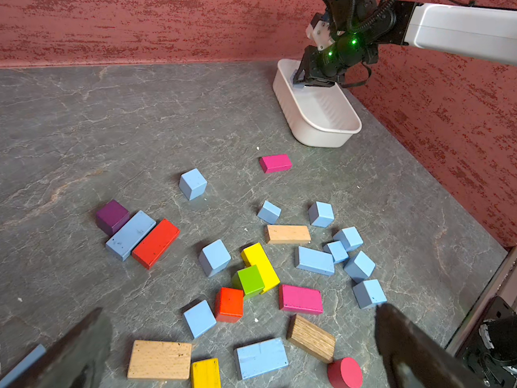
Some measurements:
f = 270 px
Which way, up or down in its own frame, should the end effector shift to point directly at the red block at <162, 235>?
Down.
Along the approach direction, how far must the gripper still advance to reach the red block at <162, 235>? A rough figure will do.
9 inches.
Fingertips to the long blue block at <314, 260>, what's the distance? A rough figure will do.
14 inches.
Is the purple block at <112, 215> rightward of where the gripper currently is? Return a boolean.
False
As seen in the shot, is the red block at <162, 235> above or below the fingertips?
Above.
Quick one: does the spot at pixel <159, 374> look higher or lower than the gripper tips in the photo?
Lower.
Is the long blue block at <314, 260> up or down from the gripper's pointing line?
Down.
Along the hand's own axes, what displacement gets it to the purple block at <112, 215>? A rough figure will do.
7 inches left, 5 inches down, 9 inches forward.
